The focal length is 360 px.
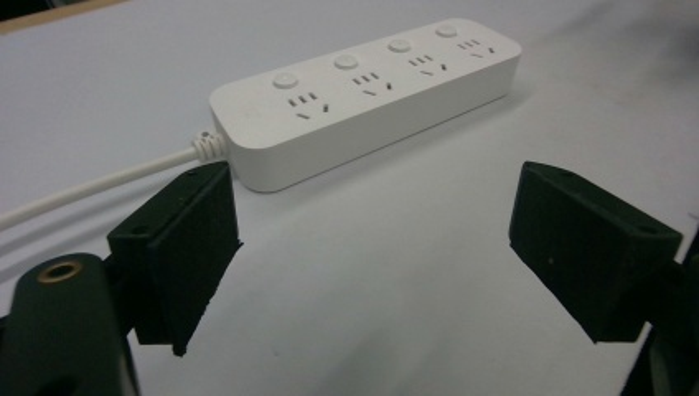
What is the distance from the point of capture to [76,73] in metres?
0.29

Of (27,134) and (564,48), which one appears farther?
(564,48)

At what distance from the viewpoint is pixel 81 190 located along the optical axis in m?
0.18

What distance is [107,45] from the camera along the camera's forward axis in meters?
0.33

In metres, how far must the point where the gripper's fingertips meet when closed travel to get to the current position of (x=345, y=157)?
0.10

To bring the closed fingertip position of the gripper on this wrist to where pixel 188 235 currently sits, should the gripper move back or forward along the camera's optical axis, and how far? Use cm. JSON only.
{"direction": "back", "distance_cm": 2.9}

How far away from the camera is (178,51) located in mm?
317

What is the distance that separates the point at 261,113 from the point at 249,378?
13.2 cm

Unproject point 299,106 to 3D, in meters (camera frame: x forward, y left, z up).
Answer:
(0.201, 0.028, 0.052)

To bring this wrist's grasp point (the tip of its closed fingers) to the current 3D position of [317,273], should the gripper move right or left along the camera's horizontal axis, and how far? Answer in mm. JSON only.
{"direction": "left", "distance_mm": 20}

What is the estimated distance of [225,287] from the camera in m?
0.16

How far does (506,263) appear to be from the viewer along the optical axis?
0.17 m

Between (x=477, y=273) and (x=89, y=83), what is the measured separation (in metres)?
0.32

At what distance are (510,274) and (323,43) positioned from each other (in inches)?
9.97

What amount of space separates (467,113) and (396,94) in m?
0.07

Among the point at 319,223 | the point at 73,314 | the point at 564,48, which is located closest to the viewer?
the point at 73,314

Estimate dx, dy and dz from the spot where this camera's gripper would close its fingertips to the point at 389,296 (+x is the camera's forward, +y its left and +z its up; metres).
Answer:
(0.048, -0.013, -0.047)

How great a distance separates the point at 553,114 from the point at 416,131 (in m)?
0.10

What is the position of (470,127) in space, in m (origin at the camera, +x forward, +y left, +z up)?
(0.234, -0.079, 0.046)

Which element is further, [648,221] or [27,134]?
[27,134]

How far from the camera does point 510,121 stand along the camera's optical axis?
23.7 centimetres

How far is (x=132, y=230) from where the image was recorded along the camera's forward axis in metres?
0.07

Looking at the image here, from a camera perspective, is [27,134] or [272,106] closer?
[272,106]

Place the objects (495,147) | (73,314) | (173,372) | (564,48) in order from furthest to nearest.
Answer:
(564,48)
(495,147)
(173,372)
(73,314)

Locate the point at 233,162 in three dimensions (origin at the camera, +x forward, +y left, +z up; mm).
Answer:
(196, 64, 20)

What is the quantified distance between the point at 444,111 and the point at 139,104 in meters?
0.22

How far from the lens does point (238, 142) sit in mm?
181
